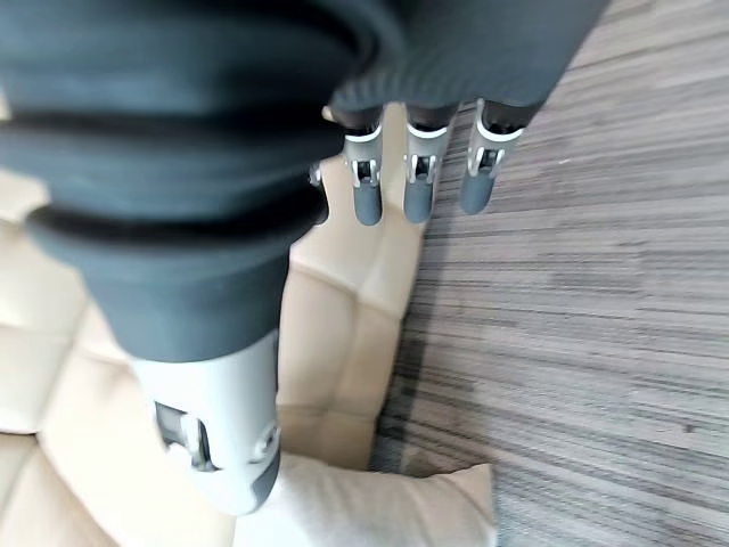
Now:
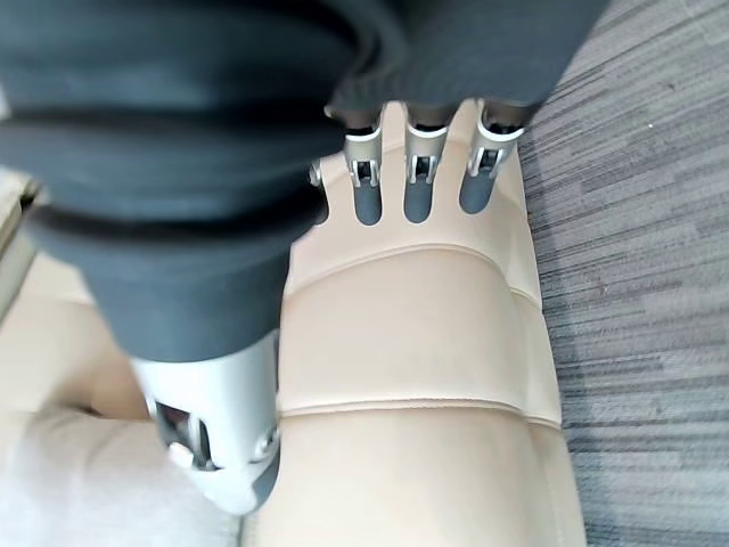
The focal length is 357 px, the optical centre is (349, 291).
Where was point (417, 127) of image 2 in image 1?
on the gripper
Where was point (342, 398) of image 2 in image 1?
hidden
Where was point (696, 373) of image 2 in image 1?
[495, 403]
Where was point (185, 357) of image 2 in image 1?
on the gripper
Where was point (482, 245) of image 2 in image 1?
[319, 265]
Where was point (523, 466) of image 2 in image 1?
hidden
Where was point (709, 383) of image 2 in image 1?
[500, 414]
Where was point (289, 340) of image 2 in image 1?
hidden
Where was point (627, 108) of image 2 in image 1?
[554, 135]
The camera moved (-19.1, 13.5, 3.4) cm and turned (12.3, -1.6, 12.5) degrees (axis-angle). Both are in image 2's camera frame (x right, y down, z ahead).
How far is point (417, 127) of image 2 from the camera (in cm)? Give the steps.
Match in image 1: it moves with the camera, so can't triangulate
Estimated depth ≈ 12.7 cm
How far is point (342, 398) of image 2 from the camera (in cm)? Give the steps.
Match in image 1: hidden, so can't triangulate
Estimated depth ≈ 41.9 cm
